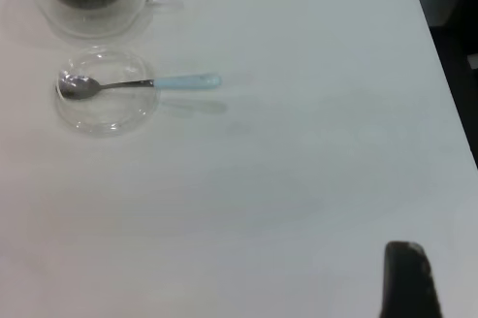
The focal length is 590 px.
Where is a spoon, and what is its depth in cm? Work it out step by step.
Location: (74, 87)
Edges: (58, 86), (217, 86)
Size in pixels = 217 − 58 = 159 px
Real size ≈ 13.8 cm
Depth = focal length × real size ÷ size in pixels = 590 × 13.8 ÷ 159 = 51.2 cm
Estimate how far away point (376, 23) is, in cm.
60.6
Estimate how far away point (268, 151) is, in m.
0.518
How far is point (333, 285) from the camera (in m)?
0.464
